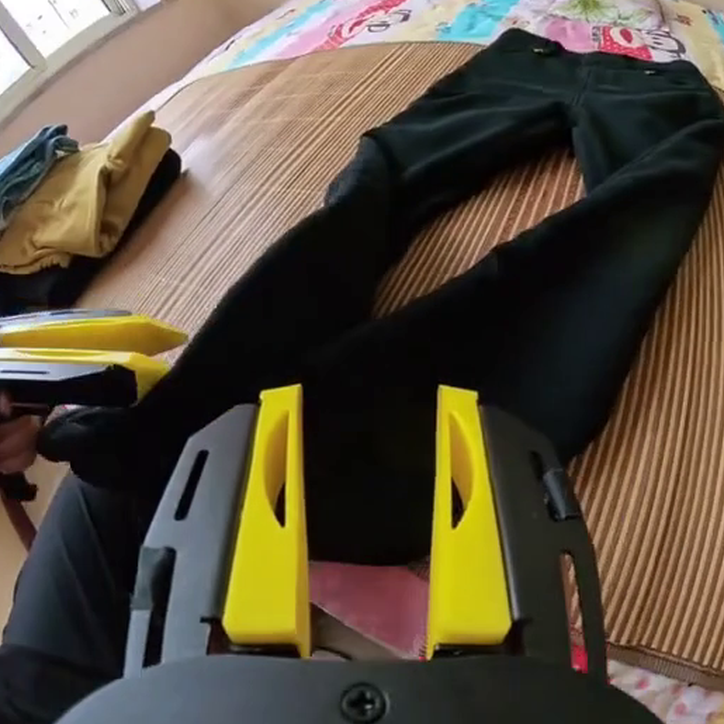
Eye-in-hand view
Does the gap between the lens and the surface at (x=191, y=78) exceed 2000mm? No.
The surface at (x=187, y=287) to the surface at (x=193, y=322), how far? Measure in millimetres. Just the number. 71
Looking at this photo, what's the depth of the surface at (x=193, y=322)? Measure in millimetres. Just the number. 454
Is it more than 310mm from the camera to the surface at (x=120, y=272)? Yes.
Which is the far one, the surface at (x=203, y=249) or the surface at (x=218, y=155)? surface at (x=218, y=155)
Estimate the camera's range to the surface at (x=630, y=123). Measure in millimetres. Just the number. 418
